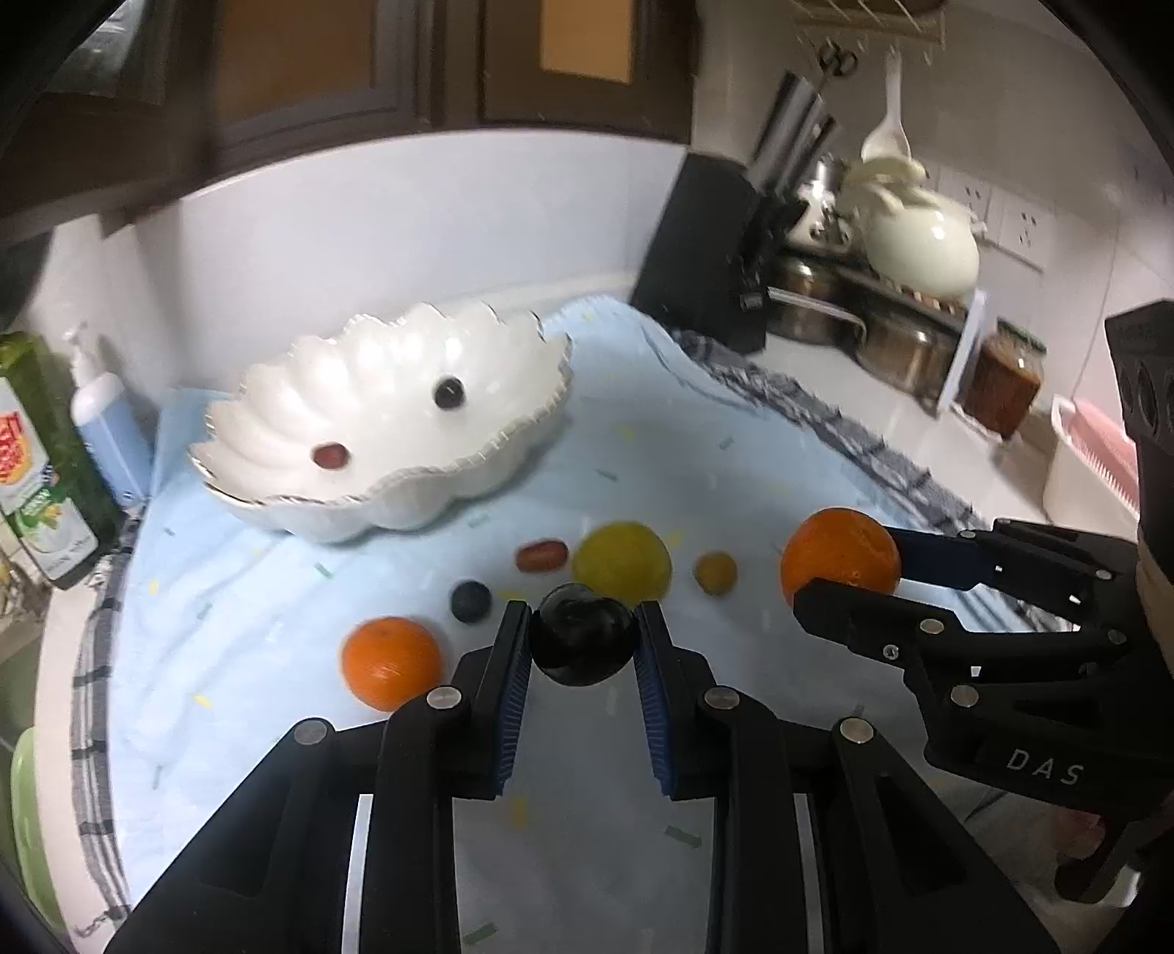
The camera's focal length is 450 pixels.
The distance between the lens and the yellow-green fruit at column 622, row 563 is 204 millimeters.
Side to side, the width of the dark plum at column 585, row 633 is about 28 millimeters.
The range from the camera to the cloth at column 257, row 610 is 210 millimeters.
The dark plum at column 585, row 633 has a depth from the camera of 109 millimeters.
